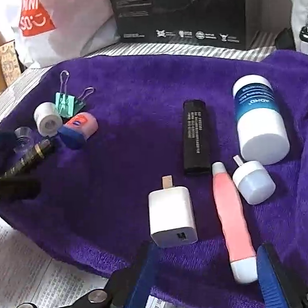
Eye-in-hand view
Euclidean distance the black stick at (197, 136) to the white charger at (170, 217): 8.0 cm
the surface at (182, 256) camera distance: 15.1 cm
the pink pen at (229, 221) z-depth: 14.6 cm
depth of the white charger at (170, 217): 14.3 cm
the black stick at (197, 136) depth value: 19.9 cm
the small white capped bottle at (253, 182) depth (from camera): 14.9 cm
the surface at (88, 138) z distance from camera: 24.2 cm
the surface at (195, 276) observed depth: 13.9 cm
